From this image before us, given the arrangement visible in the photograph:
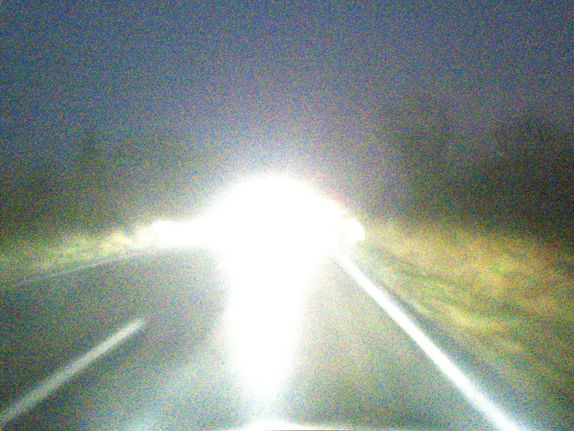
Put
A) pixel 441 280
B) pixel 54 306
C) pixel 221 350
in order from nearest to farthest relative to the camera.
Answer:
1. pixel 221 350
2. pixel 54 306
3. pixel 441 280

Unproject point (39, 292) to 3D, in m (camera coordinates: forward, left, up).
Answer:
(11.09, 4.64, -1.38)

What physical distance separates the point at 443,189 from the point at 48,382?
16.6 meters

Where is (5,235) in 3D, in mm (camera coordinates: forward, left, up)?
(19318, 9199, -623)

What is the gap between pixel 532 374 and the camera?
17.7 ft

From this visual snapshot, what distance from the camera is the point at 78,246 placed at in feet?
80.1

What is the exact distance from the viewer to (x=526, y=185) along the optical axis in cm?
1327

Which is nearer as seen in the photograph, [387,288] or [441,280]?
[387,288]

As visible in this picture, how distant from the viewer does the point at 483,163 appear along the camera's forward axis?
62.1 feet

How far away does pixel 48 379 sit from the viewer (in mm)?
5445

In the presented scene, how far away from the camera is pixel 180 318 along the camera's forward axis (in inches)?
326

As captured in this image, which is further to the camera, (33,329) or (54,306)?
(54,306)

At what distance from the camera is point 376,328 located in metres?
7.74

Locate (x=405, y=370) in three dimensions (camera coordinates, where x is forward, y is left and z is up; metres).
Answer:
(5.69, -1.17, -1.46)

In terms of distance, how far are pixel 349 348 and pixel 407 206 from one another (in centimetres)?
2153

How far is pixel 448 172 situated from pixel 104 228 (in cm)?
1804

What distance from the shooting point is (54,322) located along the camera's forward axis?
822 centimetres

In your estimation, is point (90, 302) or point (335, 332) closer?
point (335, 332)

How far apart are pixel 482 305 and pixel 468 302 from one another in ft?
0.91

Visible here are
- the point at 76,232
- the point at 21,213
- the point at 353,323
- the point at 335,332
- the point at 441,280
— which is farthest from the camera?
the point at 76,232

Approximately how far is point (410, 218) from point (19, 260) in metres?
17.0

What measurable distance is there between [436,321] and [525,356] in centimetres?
206

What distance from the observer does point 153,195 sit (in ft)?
142
